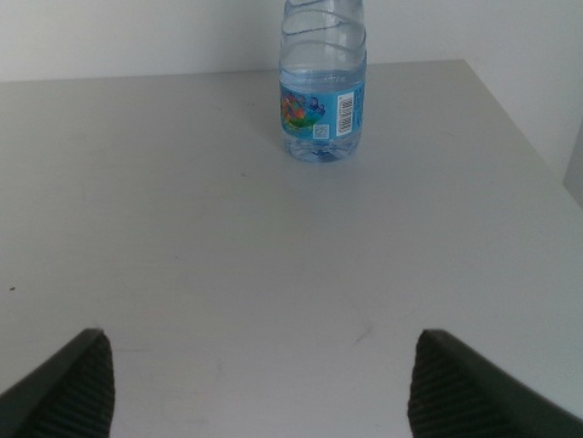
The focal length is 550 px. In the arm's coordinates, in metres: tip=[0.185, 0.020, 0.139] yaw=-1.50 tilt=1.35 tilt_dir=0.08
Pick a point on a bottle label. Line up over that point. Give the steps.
Bottle label: pixel (320, 114)
Going straight down, the gripper lands: below the image
Offset right in the image: about 0.056 m
Offset up in the image: about 0.322 m
Image right, in the arm's axes = (cos(yaw), sin(yaw)) = (cos(-1.50), sin(-1.50)) = (0.071, -0.997)
Image up, in the arm's axes = (-sin(yaw), cos(yaw)) = (0.997, 0.071)
Move = offset right * image right + offset up * image up = 0.056 * (0.071, -0.997) + 0.322 * (0.997, 0.071) = (0.325, -0.033) m
New position = tip + move = (0.185, 0.020) + (0.325, -0.033) = (0.510, -0.013) m
Distance to move = sqrt(0.325^2 + (-0.033)^2) = 0.327 m
Lined up before the move (within 0.02 m)? 0.327 >= 0.02, so no
